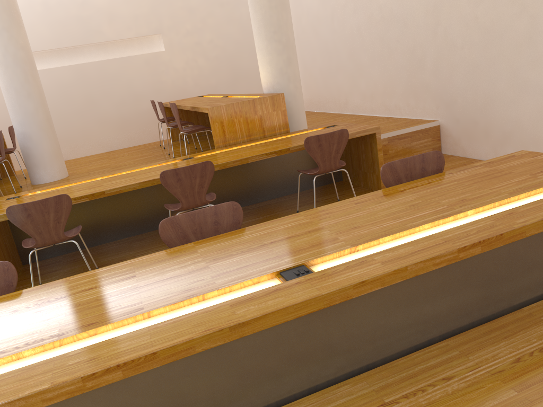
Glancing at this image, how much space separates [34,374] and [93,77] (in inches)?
268

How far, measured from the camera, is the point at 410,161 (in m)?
2.43

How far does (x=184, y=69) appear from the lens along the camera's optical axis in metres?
7.68

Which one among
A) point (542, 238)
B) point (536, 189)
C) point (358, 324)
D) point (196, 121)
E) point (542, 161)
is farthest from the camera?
point (196, 121)

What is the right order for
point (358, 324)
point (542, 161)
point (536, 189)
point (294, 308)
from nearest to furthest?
point (294, 308), point (358, 324), point (536, 189), point (542, 161)

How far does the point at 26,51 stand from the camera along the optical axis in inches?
208

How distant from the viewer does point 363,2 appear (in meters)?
5.99

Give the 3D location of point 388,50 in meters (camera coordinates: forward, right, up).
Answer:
(5.75, 1.44, 1.87)

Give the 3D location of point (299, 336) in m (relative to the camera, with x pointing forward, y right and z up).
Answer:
(1.39, 0.08, -0.39)

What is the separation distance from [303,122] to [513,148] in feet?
6.85

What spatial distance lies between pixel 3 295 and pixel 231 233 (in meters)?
0.90

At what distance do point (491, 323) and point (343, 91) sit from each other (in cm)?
581

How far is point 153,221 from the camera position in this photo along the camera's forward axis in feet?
14.1

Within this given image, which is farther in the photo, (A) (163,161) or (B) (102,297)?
(A) (163,161)

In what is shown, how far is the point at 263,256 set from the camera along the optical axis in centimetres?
172

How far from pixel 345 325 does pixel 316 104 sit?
688 cm

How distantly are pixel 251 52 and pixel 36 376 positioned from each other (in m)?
7.43

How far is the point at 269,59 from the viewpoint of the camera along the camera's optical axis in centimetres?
490

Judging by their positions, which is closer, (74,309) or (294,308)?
(294,308)

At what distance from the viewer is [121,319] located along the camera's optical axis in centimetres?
143

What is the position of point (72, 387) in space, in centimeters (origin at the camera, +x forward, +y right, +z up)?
(117, -50, -46)

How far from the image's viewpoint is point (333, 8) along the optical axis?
6.71 m

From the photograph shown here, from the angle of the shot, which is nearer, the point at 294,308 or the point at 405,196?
the point at 294,308
